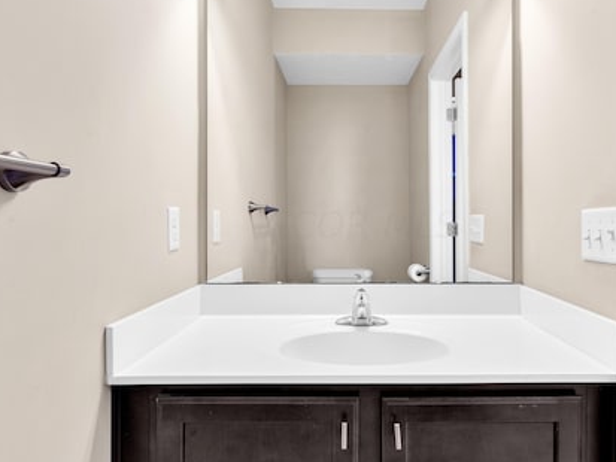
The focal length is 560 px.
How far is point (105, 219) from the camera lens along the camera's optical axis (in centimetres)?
112

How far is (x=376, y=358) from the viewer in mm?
1530

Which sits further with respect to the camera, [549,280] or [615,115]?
[549,280]

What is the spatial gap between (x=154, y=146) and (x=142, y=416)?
0.61 m

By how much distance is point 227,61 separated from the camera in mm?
1804

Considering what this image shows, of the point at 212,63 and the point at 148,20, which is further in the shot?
the point at 212,63

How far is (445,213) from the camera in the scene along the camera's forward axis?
1.81m

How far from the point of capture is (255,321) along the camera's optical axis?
67.3 inches

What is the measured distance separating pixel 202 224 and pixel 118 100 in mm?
653

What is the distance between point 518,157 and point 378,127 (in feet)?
1.49

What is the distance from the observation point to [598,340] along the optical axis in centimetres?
115

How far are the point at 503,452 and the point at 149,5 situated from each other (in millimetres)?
1256

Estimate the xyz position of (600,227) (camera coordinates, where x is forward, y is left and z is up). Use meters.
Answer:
(1.14, -0.62, 0.01)

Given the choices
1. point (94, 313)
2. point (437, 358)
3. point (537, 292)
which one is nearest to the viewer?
point (94, 313)

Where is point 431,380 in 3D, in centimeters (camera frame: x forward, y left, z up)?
(110, -25, -30)

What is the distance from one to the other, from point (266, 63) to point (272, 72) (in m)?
0.04

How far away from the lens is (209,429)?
116cm

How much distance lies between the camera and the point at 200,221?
5.80 ft

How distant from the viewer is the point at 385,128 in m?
1.82

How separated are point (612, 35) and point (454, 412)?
838mm

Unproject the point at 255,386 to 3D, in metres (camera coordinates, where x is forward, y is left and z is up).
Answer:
(1.15, 0.10, -0.31)

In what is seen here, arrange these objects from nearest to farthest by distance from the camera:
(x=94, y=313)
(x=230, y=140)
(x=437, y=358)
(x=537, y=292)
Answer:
(x=94, y=313), (x=437, y=358), (x=537, y=292), (x=230, y=140)

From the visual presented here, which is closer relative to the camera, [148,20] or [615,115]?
[615,115]
